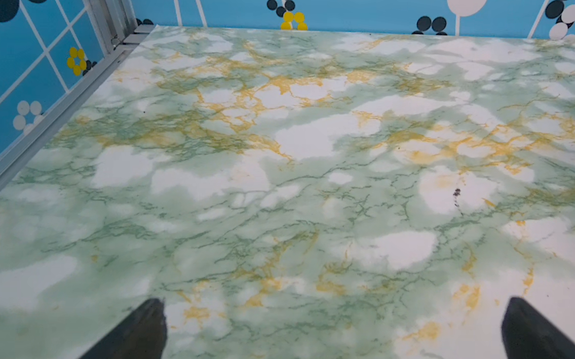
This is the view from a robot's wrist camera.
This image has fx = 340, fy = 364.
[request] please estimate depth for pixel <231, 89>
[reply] 343 mm
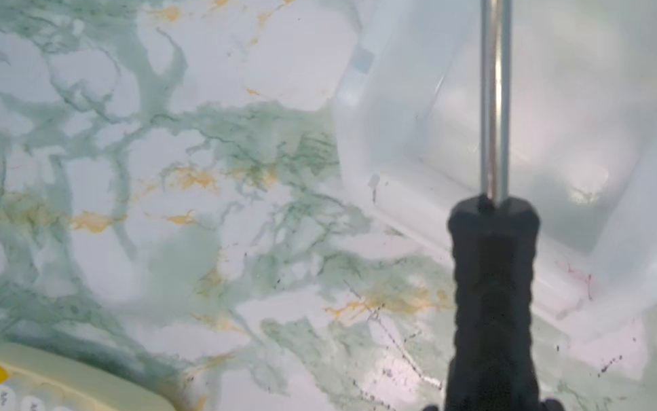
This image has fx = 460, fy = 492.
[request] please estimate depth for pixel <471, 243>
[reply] 74 mm
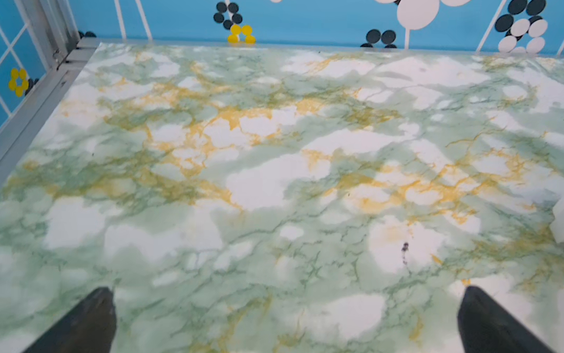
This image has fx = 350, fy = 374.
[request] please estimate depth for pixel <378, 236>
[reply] 280 mm
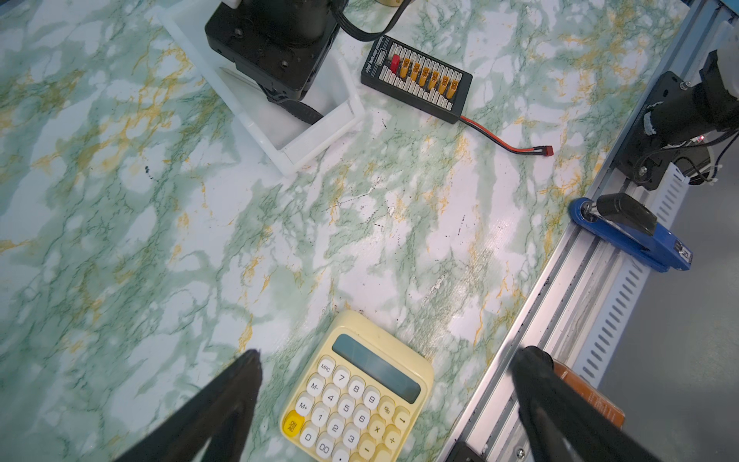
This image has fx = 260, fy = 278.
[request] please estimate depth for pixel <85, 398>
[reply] 257 mm
